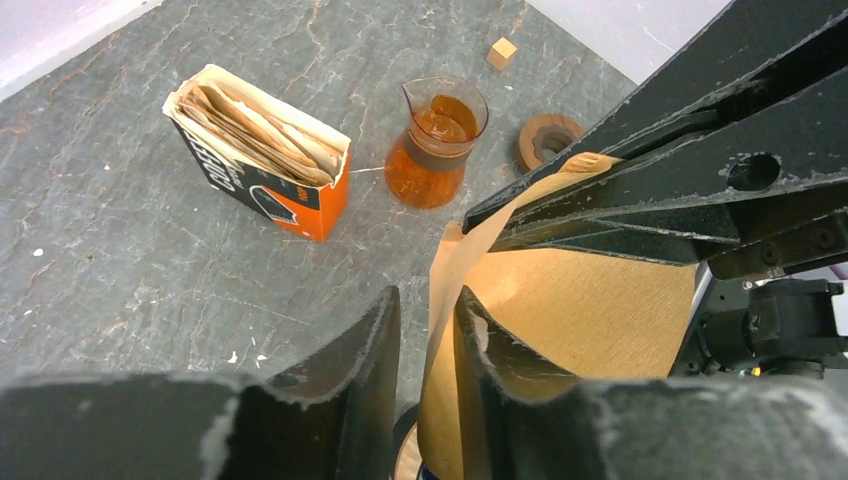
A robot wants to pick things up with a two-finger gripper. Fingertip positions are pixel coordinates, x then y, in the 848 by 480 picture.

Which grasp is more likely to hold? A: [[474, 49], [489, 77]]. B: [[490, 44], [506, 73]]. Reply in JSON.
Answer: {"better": "B", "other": "misses"}

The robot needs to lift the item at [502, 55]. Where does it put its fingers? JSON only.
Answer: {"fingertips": [[485, 47], [514, 69]]}

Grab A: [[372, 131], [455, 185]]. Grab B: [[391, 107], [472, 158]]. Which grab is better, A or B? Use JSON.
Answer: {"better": "B", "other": "slips"}

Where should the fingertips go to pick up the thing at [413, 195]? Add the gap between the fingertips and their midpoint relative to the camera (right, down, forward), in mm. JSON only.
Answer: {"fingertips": [[390, 114], [478, 150]], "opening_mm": 90, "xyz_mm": [4, -103, 409]}

